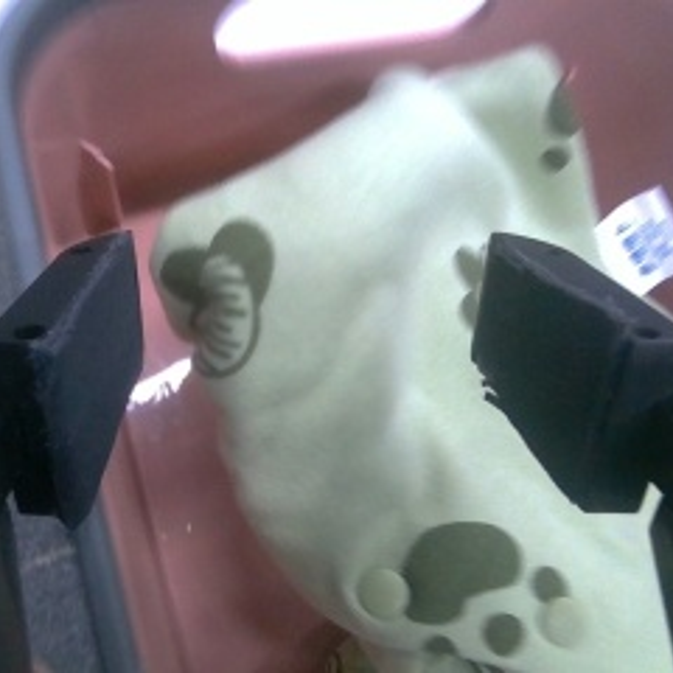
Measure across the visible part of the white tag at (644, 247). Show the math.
True size ≈ 2.9 cm
Endpoints: (623, 205), (662, 283)
Apparent size = sqrt((662 - 623)^2 + (283 - 205)^2) = 87 px
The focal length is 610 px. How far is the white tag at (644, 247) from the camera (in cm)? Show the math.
Depth = focal length * true size / apparent size = 610 * 2.9 / 87 = 20.3 cm
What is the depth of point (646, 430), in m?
0.080
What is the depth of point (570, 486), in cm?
8.5
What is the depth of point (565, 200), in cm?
15.6
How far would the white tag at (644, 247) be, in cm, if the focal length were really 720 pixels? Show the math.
Depth = focal length * true size / apparent size = 720 * 2.9 / 87 = 24.0 cm
